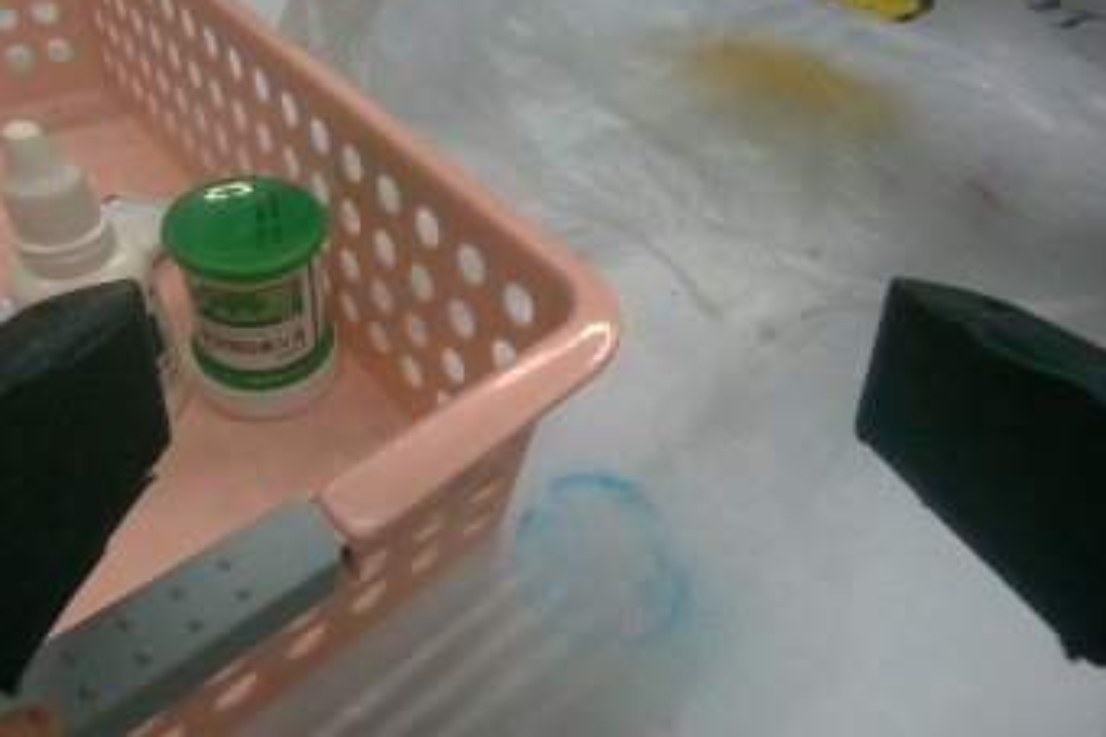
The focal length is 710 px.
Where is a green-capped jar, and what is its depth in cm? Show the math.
Pixel: (244, 225)
Edge pixels: (240, 176), (260, 416)
Apparent size = √((260 - 240)² + (416 - 176)²) = 241 px
Real size ≈ 6.4 cm
Depth = focal length · real size / apparent size = 710 · 6.4 / 241 = 18.9 cm
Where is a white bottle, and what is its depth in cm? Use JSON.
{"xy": [72, 254], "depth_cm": 15.1}
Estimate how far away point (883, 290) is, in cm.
26.9
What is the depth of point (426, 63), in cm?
35.2
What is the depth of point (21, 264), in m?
0.155
